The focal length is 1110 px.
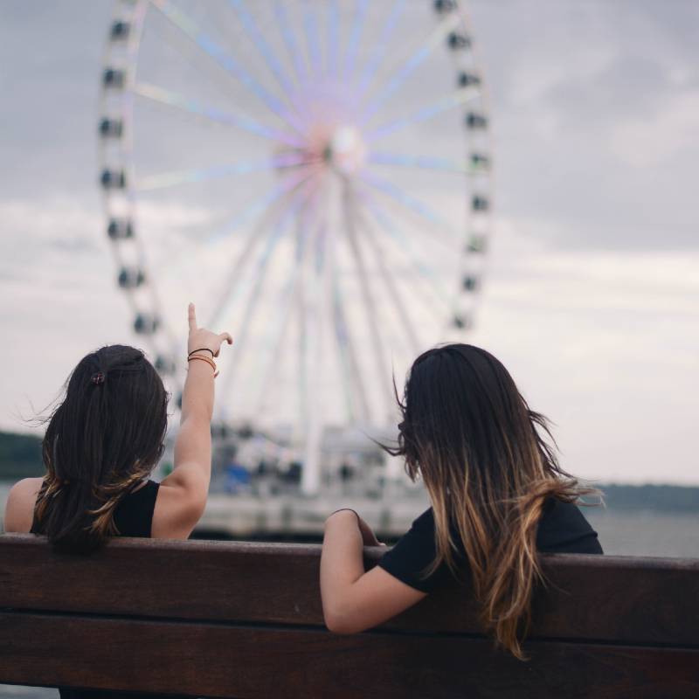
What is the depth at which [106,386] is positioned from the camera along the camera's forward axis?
2.42m

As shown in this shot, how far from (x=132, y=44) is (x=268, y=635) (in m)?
20.8

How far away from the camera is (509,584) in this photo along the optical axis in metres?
1.99

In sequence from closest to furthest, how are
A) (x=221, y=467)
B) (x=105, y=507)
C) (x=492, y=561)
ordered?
(x=492, y=561) < (x=105, y=507) < (x=221, y=467)

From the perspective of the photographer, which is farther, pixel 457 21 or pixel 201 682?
pixel 457 21

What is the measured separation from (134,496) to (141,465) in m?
0.10

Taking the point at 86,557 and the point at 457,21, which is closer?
the point at 86,557

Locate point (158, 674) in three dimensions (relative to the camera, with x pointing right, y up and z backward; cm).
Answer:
(-38, -65, -222)

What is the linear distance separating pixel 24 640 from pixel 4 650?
57 mm

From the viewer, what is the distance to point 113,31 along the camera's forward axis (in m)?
21.7

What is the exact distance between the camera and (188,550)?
2.19 m

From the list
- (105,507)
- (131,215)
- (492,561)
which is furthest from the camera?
(131,215)

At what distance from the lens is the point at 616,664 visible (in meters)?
2.02

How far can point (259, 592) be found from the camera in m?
2.14

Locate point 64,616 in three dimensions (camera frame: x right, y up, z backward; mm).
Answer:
(-592, -554, -2314)

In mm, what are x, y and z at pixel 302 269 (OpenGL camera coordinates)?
(-934, 1598, -22281)

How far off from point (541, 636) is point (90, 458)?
3.34 feet

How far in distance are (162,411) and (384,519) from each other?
23018mm

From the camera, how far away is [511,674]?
2.06m

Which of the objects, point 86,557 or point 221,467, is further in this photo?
point 221,467

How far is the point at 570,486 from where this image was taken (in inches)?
83.6

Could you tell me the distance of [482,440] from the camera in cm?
212

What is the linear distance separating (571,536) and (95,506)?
39.5 inches
